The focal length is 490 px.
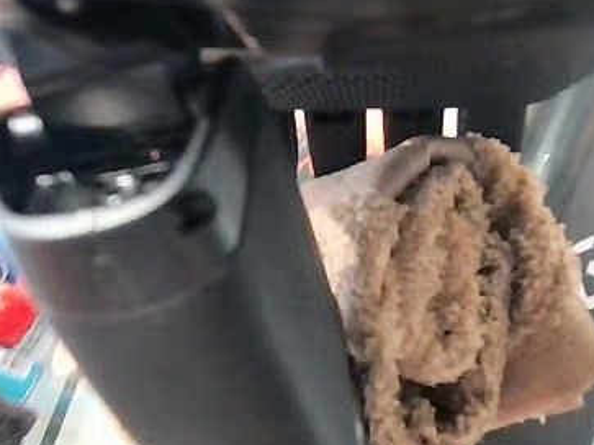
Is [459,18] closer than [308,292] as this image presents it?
Yes

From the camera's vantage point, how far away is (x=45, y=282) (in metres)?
0.064

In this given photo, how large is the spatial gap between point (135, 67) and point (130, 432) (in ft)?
0.174

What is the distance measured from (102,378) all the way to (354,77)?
0.174 ft

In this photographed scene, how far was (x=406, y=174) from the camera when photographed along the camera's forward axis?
89 millimetres

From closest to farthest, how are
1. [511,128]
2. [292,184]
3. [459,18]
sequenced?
[459,18] < [292,184] < [511,128]

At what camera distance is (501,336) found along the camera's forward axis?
0.091 metres

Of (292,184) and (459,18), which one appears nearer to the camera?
(459,18)

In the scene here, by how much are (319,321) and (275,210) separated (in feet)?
0.072

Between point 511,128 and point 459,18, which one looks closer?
point 459,18

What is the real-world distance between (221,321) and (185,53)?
3.4 centimetres

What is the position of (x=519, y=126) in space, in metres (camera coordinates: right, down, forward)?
(0.048, -0.021, 0.103)

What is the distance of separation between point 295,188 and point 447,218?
33mm

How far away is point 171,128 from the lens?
0.065 meters

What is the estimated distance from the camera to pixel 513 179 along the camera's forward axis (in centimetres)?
9.1

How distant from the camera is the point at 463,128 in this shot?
10.4 centimetres

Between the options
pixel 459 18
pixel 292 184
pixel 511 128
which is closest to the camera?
pixel 459 18

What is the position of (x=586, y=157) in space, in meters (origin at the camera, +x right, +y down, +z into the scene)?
(0.107, -0.025, 0.172)

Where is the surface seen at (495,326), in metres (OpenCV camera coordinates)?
(0.038, 0.020, 0.091)

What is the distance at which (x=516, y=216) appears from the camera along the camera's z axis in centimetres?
9.2

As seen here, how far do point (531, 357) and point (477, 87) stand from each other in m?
0.058

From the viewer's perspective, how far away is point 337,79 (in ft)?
0.224

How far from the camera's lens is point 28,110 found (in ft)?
0.223
